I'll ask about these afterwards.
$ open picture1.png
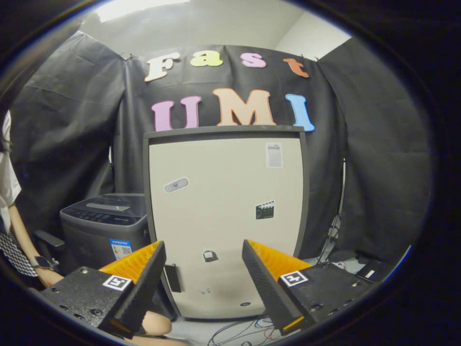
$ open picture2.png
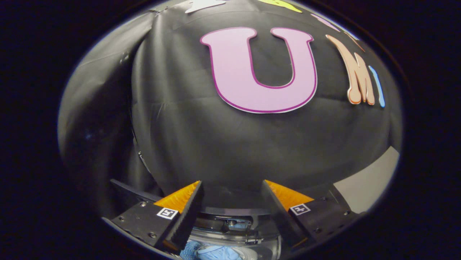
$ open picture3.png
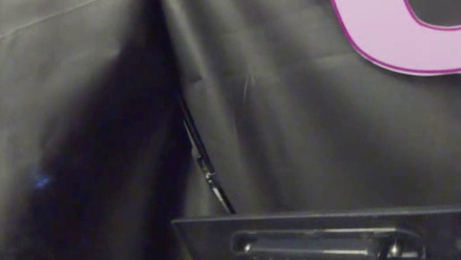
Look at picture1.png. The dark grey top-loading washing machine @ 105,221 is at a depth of 28.8 cm.
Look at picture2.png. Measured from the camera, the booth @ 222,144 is 29.3 cm away.
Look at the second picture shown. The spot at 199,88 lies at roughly 24.3 cm from the camera.
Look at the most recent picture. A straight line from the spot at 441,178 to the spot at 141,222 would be 42.8 cm long.
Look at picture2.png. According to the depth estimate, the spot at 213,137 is 28.7 cm from the camera.
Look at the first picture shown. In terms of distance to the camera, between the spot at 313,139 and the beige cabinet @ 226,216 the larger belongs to the spot at 313,139.
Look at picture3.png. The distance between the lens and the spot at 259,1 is 36.6 cm.
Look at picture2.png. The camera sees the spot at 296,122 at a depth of 26.7 cm.
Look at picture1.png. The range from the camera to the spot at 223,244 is 29.9 cm.
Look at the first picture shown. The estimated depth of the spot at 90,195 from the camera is 55.0 cm.
